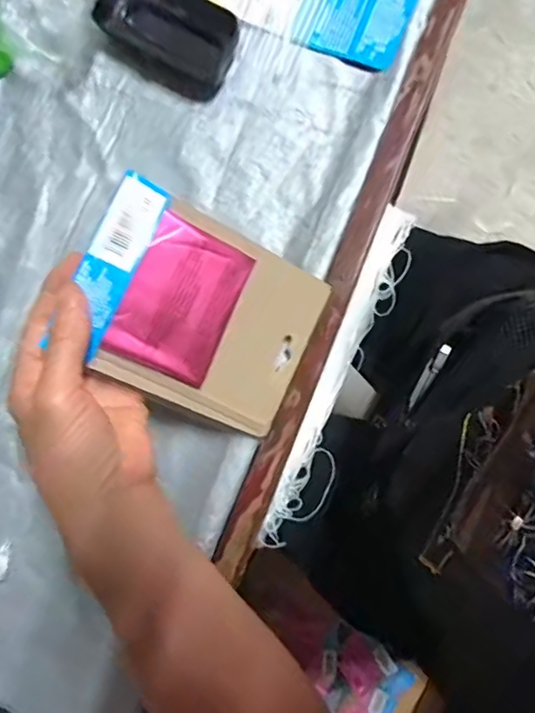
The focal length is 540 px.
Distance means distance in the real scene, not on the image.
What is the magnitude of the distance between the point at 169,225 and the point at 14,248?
16.9cm

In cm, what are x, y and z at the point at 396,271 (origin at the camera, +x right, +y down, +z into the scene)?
(13.0, -8.6, 54.4)

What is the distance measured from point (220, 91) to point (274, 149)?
0.064 meters

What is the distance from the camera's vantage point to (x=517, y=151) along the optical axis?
1065mm

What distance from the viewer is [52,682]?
387mm

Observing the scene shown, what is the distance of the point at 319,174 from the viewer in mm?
389

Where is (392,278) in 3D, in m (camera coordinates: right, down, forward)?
(0.127, -0.079, 0.543)

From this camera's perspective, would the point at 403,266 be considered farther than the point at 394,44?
Yes

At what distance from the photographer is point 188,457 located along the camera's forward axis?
0.379 meters

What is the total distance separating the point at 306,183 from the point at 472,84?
2.855 ft

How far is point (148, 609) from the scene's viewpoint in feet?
0.933

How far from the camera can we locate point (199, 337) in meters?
0.334

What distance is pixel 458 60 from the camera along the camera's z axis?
1057mm

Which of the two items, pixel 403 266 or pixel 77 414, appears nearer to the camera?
pixel 77 414

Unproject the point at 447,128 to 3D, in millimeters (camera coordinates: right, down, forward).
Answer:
(358, -454, 1064)

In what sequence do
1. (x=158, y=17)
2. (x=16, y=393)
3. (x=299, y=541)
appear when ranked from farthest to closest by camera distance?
(x=299, y=541) → (x=158, y=17) → (x=16, y=393)

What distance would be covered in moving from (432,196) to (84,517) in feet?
3.230

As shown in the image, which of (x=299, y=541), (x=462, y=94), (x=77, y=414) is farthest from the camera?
(x=462, y=94)

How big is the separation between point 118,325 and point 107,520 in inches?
4.33

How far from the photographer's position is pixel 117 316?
1.040 ft

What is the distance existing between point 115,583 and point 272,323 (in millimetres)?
181

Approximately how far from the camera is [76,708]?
0.386 metres

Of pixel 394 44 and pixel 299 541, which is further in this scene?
pixel 299 541
